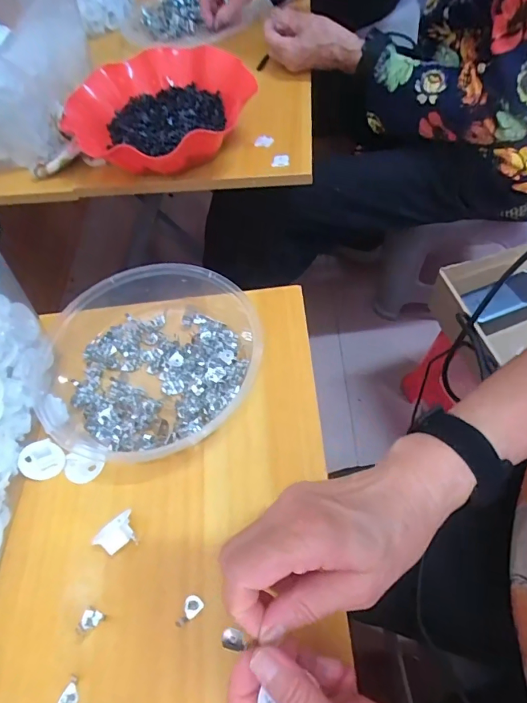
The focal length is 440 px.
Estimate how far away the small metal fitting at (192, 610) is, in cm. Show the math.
Edges: (194, 594), (181, 626)
Physical size ≈ 2.3 cm
Size in the image = √((194 − 181)² + (626 − 594)²) = 35 px
Distance = focal length × physical size / size in the image = 440 × 2.3 / 35 = 28.9 cm
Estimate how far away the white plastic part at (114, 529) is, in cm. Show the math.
Edges: (92, 544), (129, 522)
Physical size ≈ 3.2 cm
Size in the image = √((129 − 92)² + (544 − 522)²) = 43 px
Distance = focal length × physical size / size in the image = 440 × 3.2 / 43 = 32.7 cm
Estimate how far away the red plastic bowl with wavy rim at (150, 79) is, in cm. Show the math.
Edges: (64, 105), (253, 95)
Physical size ≈ 23.5 cm
Size in the image = √((253 − 64)² + (105 − 95)²) = 189 px
Distance = focal length × physical size / size in the image = 440 × 23.5 / 189 = 54.7 cm
